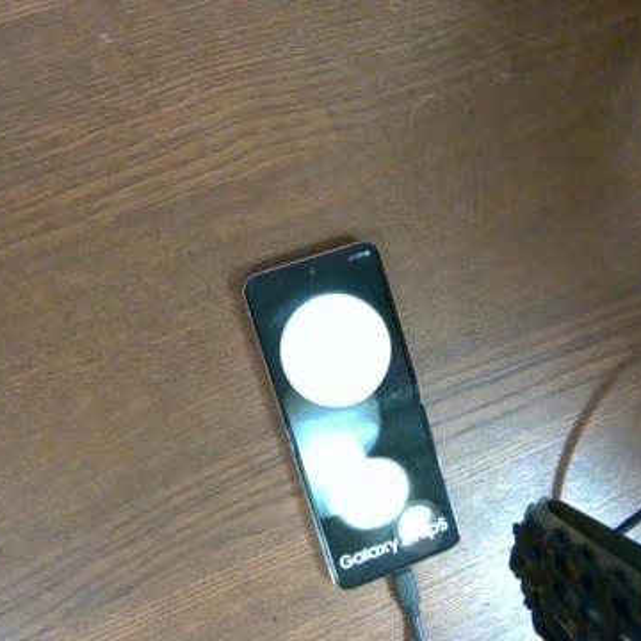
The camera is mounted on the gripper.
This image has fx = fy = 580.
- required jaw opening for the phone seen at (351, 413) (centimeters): 6.8
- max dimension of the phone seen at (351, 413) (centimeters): 16.4
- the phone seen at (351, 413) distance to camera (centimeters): 28.9
